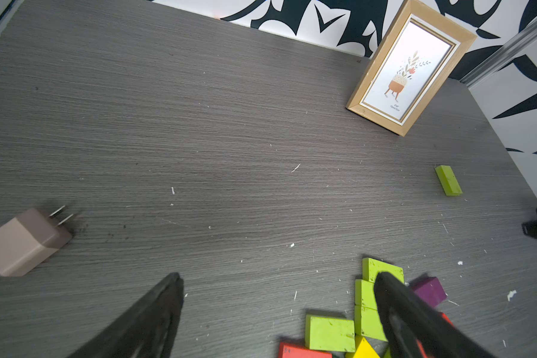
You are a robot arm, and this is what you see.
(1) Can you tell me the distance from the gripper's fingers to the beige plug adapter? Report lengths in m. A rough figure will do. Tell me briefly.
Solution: 0.24 m away.
